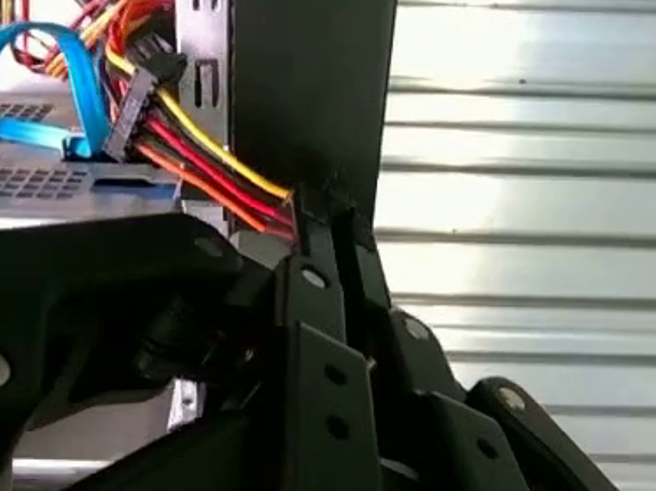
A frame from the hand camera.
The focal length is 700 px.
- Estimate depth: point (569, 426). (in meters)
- 0.453 m
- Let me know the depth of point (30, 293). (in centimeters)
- 8.2 cm
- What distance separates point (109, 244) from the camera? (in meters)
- 0.099 m
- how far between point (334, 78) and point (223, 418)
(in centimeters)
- 9.7 cm
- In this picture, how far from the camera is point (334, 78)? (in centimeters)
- 16.2 cm
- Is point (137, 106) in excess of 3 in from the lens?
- yep
